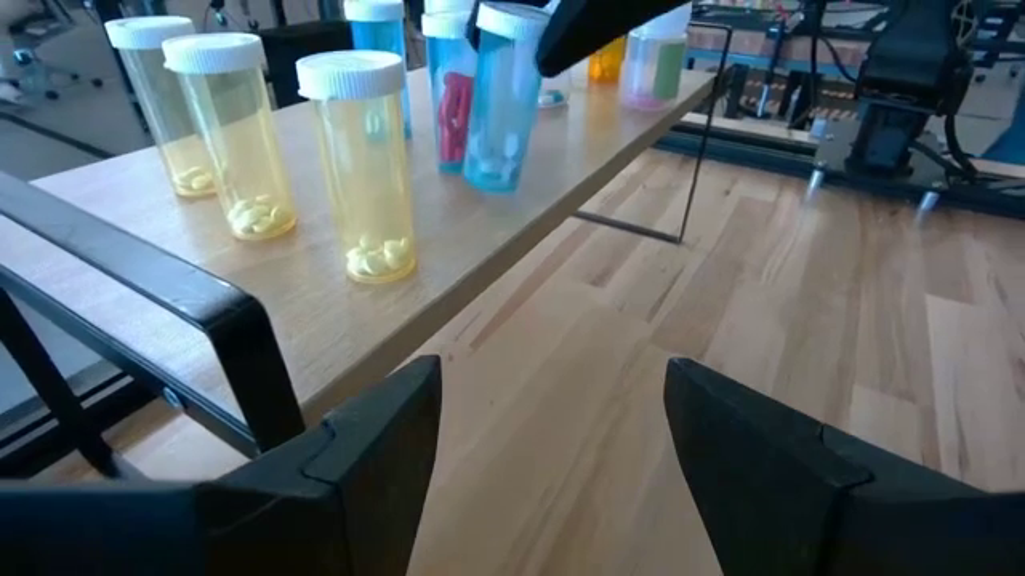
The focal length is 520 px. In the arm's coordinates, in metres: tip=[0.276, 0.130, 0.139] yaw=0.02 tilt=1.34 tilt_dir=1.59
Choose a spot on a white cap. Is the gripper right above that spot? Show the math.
White cap: at (140, 32)
Going straight down, the gripper lands: below the image
Gap right in the image ~ -0.136 m
Gap up in the image ~ 0.109 m
Image right, in the arm's axes = (cos(yaw), sin(yaw)) = (cos(0.02), sin(0.02)) = (1.000, 0.020)
Image up, in the arm's axes = (-sin(yaw), cos(yaw)) = (-0.020, 1.000)
Move = gap right * image right + gap up * image up = -0.136 * (1.000, 0.020) + 0.109 * (-0.020, 1.000) = (-0.138, 0.106) m
Target = tip + move = (0.276, 0.130) + (-0.138, 0.106) = (0.138, 0.236) m
Distance to move = sqrt((-0.138)**2 + 0.106**2) = 0.174 m
Lined up (within 0.02 m)? 0.174 >= 0.02, so no
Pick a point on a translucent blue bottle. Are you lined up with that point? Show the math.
Translucent blue bottle: at (500, 66)
Going straight down, the gripper lands: below the image
Gap right in the image ~ -0.016 m
Gap up in the image ~ 0.118 m
Image right, in the arm's axes = (cos(yaw), sin(yaw)) = (cos(0.02), sin(0.02)) = (1.000, 0.020)
Image up, in the arm's axes = (-sin(yaw), cos(yaw)) = (-0.020, 1.000)
Move = gap right * image right + gap up * image up = -0.016 * (1.000, 0.020) + 0.118 * (-0.020, 1.000) = (-0.018, 0.118) m
Target = tip + move = (0.276, 0.130) + (-0.018, 0.118) = (0.258, 0.248) m
Distance to move = sqrt((-0.018)**2 + 0.118**2) = 0.119 m
Lined up (within 0.02 m)? 0.119 >= 0.02, so no
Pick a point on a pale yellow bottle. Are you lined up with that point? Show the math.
Pale yellow bottle: at (215, 61)
Going straight down, the gripper lands: below the image
Gap right in the image ~ -0.096 m
Gap up in the image ~ 0.076 m
Image right, in the arm's axes = (cos(yaw), sin(yaw)) = (cos(0.02), sin(0.02)) = (1.000, 0.020)
Image up, in the arm's axes = (-sin(yaw), cos(yaw)) = (-0.020, 1.000)
Move = gap right * image right + gap up * image up = -0.096 * (1.000, 0.020) + 0.076 * (-0.020, 1.000) = (-0.098, 0.074) m
Target = tip + move = (0.276, 0.130) + (-0.098, 0.074) = (0.178, 0.204) m
Distance to move = sqrt((-0.098)**2 + 0.074**2) = 0.123 m
Lined up (within 0.02 m)? 0.123 >= 0.02, so no
